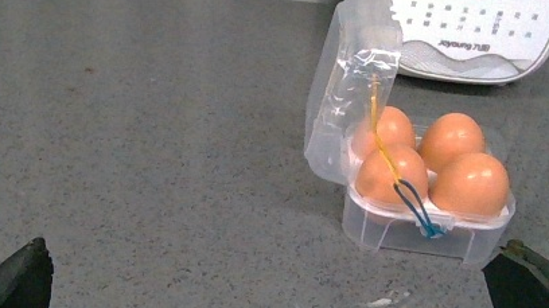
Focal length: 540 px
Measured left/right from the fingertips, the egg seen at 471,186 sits 13.5 cm to the right.
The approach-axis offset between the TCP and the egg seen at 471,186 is 17.8 cm.
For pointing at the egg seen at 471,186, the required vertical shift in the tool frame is down.
